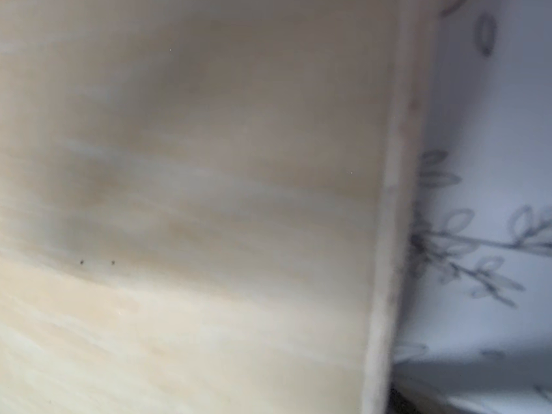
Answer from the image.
Measured in 3D, the distance from the point at x=6, y=287 to the point at x=550, y=260 is 132 mm.
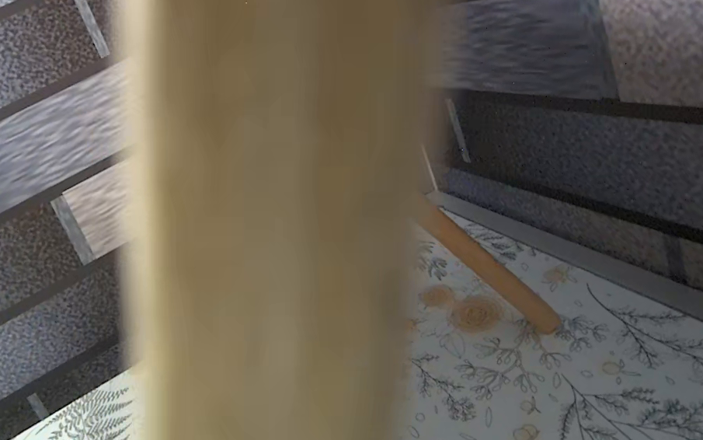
Measured in 3D, the distance from the point at x=25, y=406 to the point at x=635, y=264 is 606 mm.
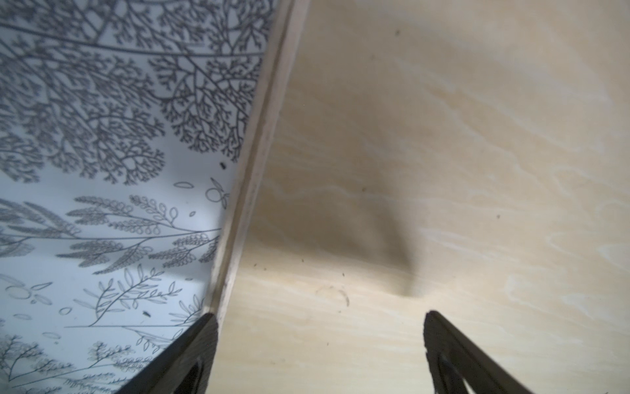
Measured in 3D, the distance from the point at x=379, y=232 to the point at x=145, y=316 is 123 mm.
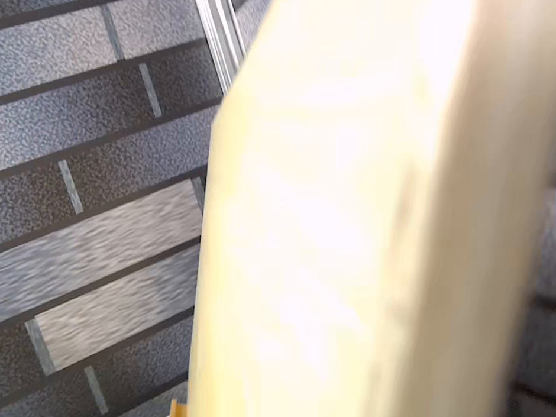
Measured in 3D, the distance from the point at x=188, y=188 to the point at x=165, y=309 is 170 mm.
